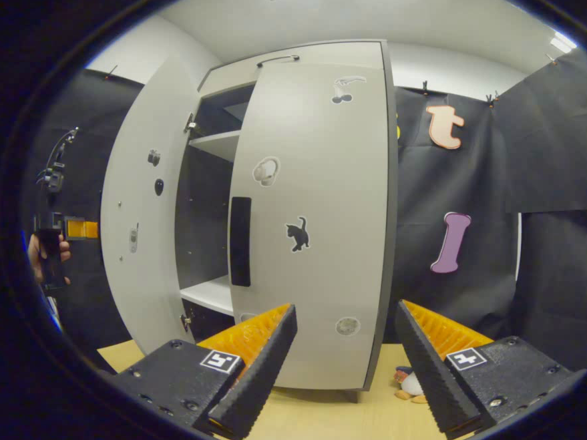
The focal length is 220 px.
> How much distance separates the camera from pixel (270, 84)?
14.4 inches
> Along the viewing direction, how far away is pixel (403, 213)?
33.5 inches
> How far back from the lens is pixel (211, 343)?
3.5 inches
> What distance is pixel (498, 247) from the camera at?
25.8 inches
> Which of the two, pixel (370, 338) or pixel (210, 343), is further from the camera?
pixel (370, 338)
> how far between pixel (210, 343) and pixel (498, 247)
45.5 inches
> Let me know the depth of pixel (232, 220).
13.5 inches
